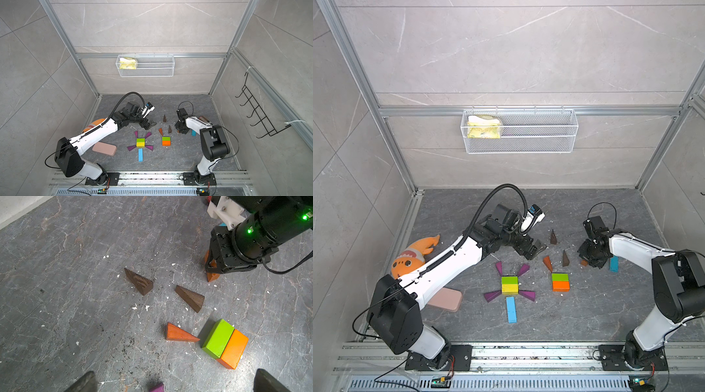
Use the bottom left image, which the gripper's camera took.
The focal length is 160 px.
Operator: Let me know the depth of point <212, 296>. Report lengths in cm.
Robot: That's 33.1cm.
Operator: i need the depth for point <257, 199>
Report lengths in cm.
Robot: Maybe 16.1cm.
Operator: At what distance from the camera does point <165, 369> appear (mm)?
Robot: 281mm or so.
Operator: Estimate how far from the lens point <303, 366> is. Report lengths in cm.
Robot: About 28.0cm.
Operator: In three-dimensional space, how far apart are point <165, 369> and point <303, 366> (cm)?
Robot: Looks like 27.1cm.
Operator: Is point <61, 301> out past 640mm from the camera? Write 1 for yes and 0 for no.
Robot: 0
